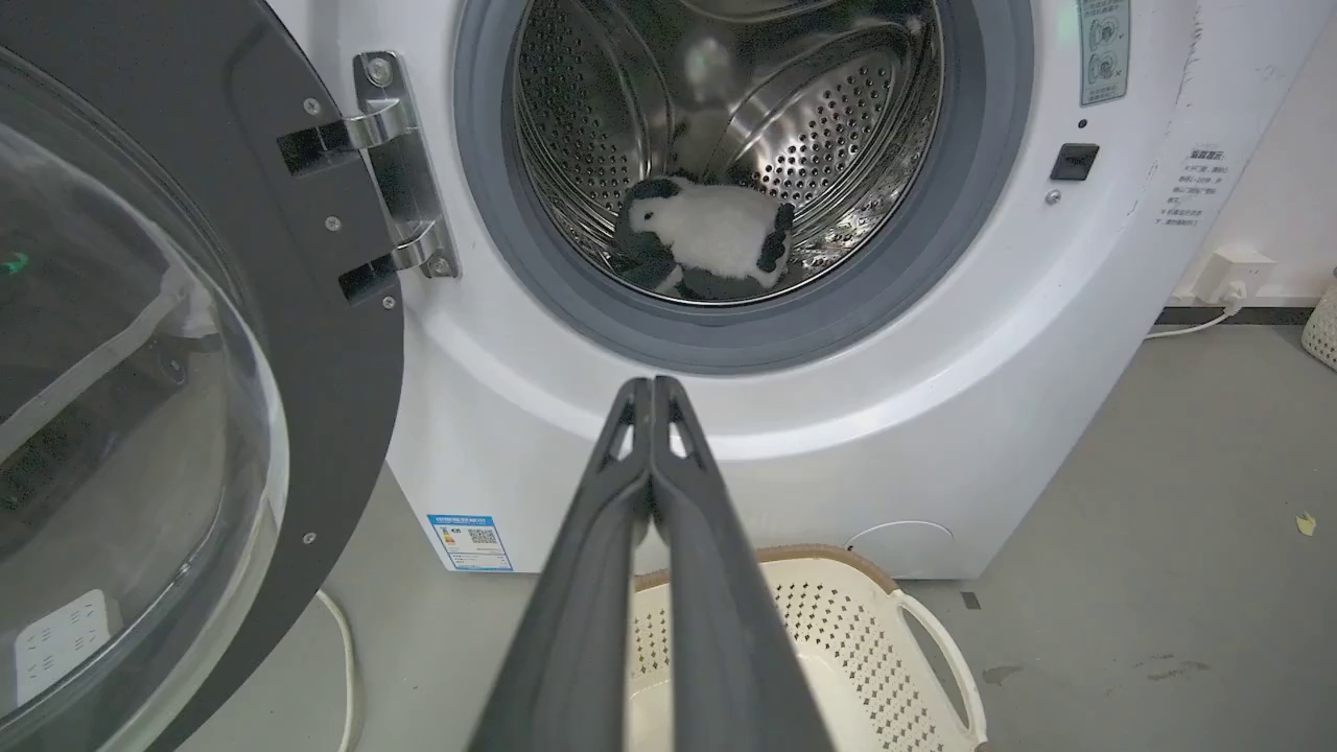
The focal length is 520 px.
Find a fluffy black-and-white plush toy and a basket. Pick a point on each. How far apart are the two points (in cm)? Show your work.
Fluffy black-and-white plush toy: at (703, 233), depth ≈ 61.4 cm
Basket: at (880, 696), depth ≈ 47.9 cm
Gap across the image ≈ 50.4 cm
Depth gap = 61.4 - 47.9 = 13.5 cm
Distance = √(gap across the image² + depth gap²) = √(50.4² + 13.5²) = 52.2 cm
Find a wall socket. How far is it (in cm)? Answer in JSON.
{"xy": [1237, 264], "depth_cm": 91.9}
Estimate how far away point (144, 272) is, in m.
0.23
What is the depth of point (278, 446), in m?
0.23
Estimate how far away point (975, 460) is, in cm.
45.5
